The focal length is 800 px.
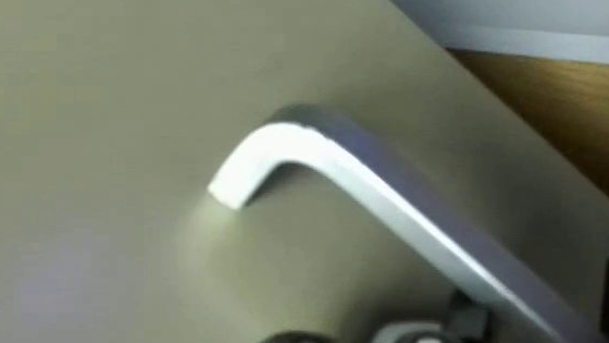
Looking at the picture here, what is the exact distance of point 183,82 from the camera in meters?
0.179

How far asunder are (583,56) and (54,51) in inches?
10.42

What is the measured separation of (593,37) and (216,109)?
0.791ft

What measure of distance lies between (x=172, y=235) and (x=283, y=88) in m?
0.047

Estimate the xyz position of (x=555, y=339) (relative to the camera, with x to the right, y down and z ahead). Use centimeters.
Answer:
(4.8, 3.2, 14.5)

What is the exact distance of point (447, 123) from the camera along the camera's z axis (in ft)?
0.694

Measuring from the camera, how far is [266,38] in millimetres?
195

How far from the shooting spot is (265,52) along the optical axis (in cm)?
19.3

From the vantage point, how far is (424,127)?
206mm

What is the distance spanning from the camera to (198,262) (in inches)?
6.36

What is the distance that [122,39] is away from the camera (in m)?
0.178

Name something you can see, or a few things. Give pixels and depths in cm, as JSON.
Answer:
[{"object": "handle", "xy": [414, 207], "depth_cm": 14.9}]

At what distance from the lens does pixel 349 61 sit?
20.5cm

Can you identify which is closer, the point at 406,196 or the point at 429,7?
the point at 406,196

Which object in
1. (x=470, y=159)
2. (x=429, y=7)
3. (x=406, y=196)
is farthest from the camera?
(x=429, y=7)

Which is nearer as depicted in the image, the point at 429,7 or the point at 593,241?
the point at 593,241

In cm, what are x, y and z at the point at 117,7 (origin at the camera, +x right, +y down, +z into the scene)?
(-3.9, -3.5, 18.0)

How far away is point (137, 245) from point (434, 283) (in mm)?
66
